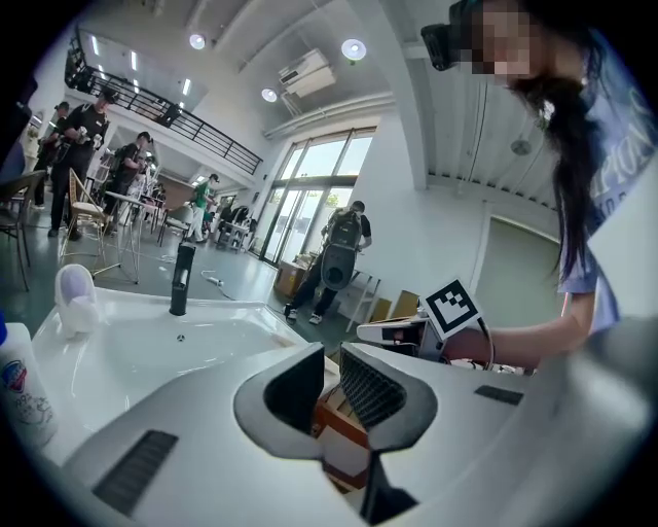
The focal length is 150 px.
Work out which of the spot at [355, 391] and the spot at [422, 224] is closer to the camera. The spot at [355, 391]
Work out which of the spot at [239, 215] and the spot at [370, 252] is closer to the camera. The spot at [370, 252]
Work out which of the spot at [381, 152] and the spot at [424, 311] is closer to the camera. The spot at [424, 311]
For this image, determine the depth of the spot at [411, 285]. Approx. 2.07 metres
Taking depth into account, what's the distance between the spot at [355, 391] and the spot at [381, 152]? Approx. 3.52 metres
